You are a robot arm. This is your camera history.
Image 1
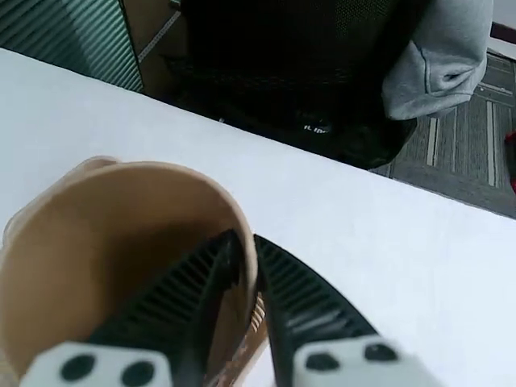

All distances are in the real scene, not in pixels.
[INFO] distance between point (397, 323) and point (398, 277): 0.05m
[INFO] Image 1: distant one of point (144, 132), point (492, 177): point (492, 177)
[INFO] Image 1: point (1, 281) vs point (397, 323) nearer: point (1, 281)
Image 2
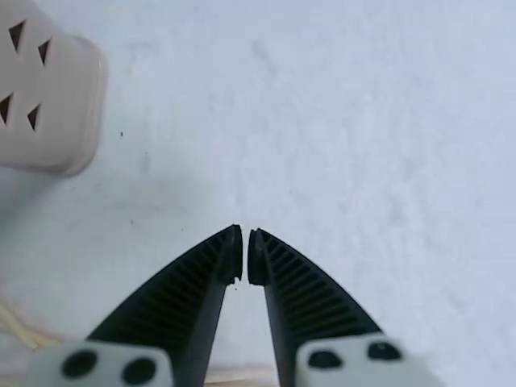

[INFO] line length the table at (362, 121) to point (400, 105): 0.02m
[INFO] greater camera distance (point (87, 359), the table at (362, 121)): the table at (362, 121)
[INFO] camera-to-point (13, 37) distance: 0.13m
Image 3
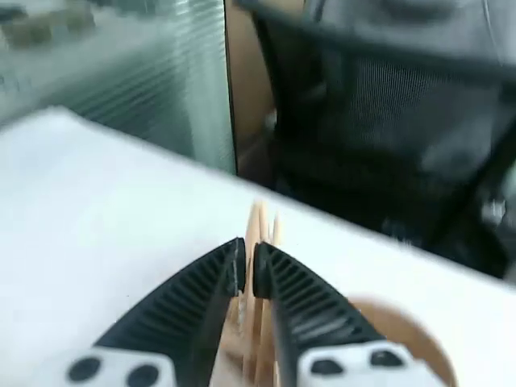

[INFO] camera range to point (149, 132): 0.94m
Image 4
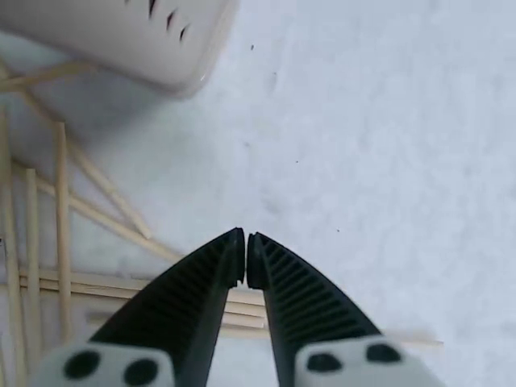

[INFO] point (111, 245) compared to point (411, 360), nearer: point (411, 360)
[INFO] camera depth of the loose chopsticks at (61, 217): 0.20m
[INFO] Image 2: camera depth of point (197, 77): 0.19m
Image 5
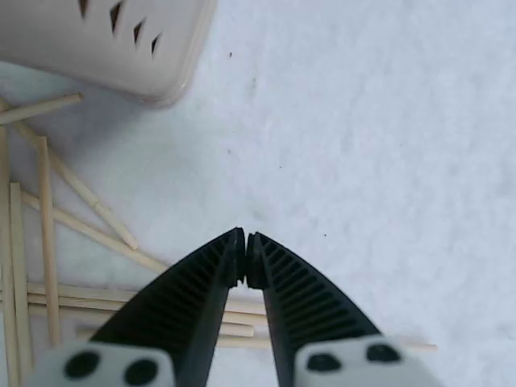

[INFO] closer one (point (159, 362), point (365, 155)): point (159, 362)
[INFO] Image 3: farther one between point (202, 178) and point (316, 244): point (202, 178)
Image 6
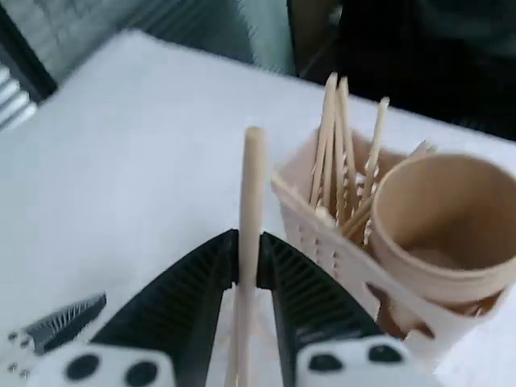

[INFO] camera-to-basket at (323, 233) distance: 0.24m
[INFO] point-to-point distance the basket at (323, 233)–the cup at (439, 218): 0.08m
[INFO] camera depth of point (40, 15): 0.62m
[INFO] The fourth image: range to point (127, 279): 0.20m
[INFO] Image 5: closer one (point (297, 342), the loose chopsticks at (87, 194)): point (297, 342)
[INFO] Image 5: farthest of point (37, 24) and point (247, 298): point (247, 298)
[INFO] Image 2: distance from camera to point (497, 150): 0.18m
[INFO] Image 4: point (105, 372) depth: 0.07m
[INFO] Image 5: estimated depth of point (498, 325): 0.19m
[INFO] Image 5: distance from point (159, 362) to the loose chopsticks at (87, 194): 0.14m
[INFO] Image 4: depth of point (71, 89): 0.18m
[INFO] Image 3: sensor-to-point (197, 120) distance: 1.07m
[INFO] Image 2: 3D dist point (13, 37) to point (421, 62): 0.18m
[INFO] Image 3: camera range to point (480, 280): 0.41m
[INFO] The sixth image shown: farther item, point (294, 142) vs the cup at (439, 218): point (294, 142)
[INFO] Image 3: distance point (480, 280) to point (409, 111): 0.32m
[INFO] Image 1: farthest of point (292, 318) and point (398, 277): point (398, 277)
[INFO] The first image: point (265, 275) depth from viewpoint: 0.11m
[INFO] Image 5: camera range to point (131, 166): 0.19m
